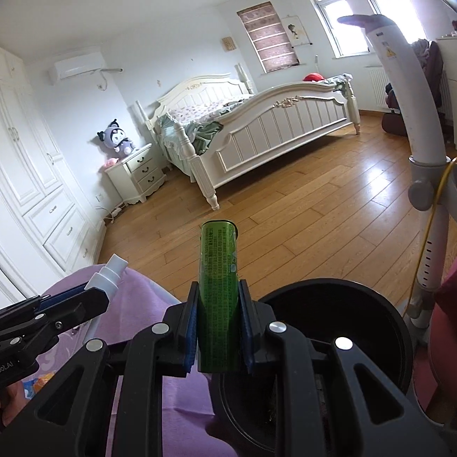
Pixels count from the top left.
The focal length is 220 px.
Question: Who's closer to the camera, the black trash bin or the flat green packet?
Answer: the flat green packet

Question: Do you know how wide the flat green packet is? No need to be exact. Write numbers in words.
Answer: nineteen millimetres

